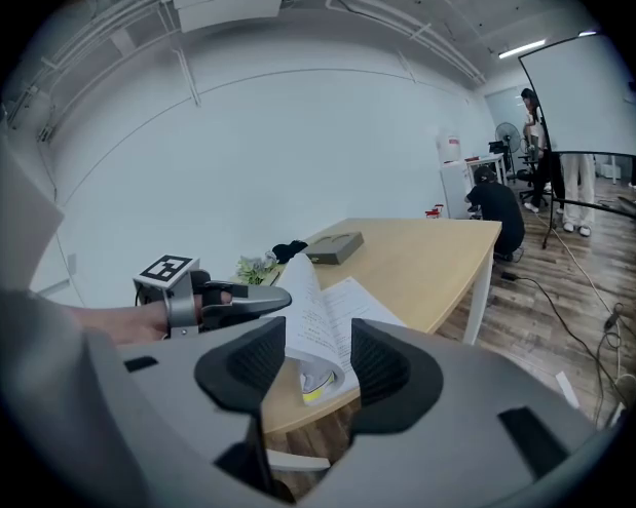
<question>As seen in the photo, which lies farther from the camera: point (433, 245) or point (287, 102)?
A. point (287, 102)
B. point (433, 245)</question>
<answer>A</answer>
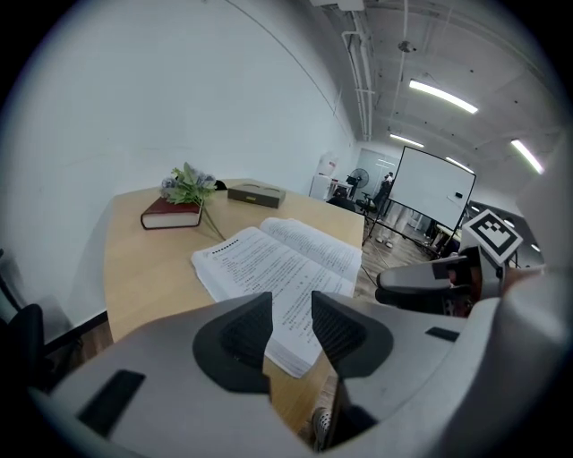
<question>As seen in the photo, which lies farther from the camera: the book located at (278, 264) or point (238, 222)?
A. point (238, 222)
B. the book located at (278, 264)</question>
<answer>A</answer>
